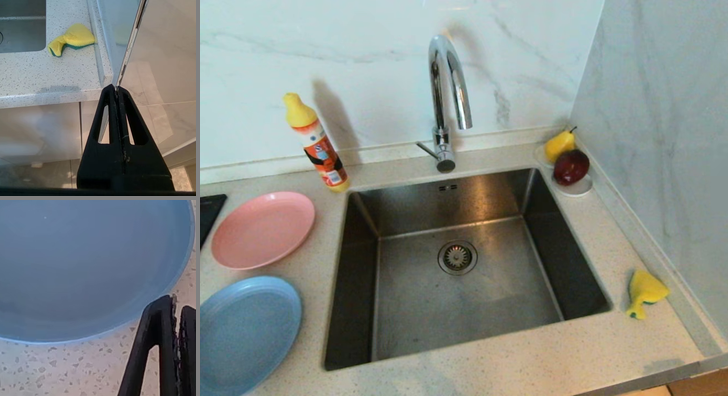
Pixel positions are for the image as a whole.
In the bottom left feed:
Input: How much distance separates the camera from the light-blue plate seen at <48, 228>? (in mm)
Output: Looks like 320 millimetres.
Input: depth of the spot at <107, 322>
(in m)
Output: Somewhere near 0.266 metres.
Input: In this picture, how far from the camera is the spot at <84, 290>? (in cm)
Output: 28.8 centimetres or so.
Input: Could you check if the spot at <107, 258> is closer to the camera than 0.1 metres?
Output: Nope.
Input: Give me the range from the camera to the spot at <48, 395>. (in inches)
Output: I'd say 10.0 inches.
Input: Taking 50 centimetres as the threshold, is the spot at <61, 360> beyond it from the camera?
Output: Nope.
